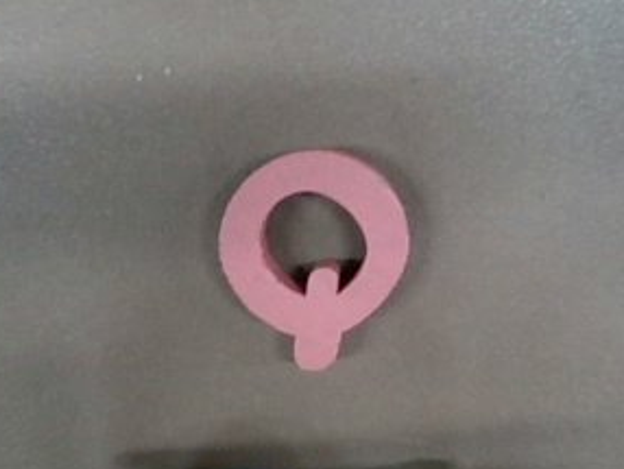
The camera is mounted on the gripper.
Please estimate how far the surface at (97, 387) lies from the surface at (310, 62).
A: 7.3 centimetres
B: 3.8 centimetres

A: 7.3 centimetres

So how far away from us is the surface at (55, 273) in this picture?
A: 28.8 centimetres
B: 15.9 centimetres

B: 15.9 centimetres

I need to know: is the surface at (516, 73) over 30 centimetres from the camera?
A: No
B: Yes

A: No

What's the distance between the surface at (483, 286) and the surface at (214, 271)?
A: 4.9 centimetres
B: 8.4 centimetres
C: 14.3 centimetres

A: 4.9 centimetres

What's the range from the camera to the surface at (214, 271)?
A: 2.0 centimetres
B: 7.9 centimetres
C: 4.0 centimetres
D: 15.7 centimetres

D: 15.7 centimetres

Kindly provide the distance between the surface at (516, 73) and the surface at (55, 273).
A: 9.2 centimetres
B: 4.6 centimetres
C: 18.2 centimetres
D: 2.3 centimetres

A: 9.2 centimetres

Checking: how far is the surface at (483, 286) from my camera right now?
A: 15.4 centimetres
B: 24.8 centimetres
C: 9.6 centimetres
D: 5.9 centimetres

A: 15.4 centimetres

